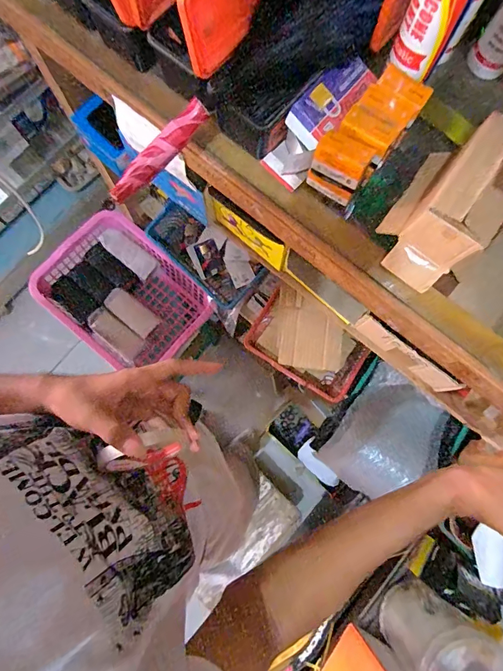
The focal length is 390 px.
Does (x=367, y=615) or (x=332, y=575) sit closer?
(x=332, y=575)

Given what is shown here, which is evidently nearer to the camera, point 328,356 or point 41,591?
point 41,591

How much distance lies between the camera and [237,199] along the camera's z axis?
455 mm

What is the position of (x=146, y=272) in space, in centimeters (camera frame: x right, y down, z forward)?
(-29.5, -17.7, 109.3)

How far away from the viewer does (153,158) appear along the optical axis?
0.364m

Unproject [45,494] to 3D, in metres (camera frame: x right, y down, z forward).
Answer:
(-0.151, 0.116, 0.285)

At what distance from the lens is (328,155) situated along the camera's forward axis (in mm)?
375

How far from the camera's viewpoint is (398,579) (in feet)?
2.450

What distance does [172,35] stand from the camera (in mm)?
402

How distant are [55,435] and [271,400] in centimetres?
112.8

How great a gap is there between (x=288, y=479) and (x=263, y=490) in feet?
0.566

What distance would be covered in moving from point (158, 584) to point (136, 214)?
2.896 ft

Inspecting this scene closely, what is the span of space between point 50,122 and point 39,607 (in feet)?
4.680

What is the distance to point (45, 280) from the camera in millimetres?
1029

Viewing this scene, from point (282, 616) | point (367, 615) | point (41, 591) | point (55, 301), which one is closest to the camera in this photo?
point (41, 591)

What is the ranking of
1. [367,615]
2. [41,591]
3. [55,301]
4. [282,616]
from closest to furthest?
[41,591] → [282,616] → [367,615] → [55,301]

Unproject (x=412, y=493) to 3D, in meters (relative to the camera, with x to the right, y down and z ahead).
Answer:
(0.170, 0.167, 0.413)

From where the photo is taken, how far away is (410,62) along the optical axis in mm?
375

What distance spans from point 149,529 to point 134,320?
794 millimetres

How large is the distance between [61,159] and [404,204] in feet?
4.465

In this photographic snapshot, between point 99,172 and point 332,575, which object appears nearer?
point 332,575

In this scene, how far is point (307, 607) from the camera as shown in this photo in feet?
1.302

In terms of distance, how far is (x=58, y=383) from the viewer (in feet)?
1.258
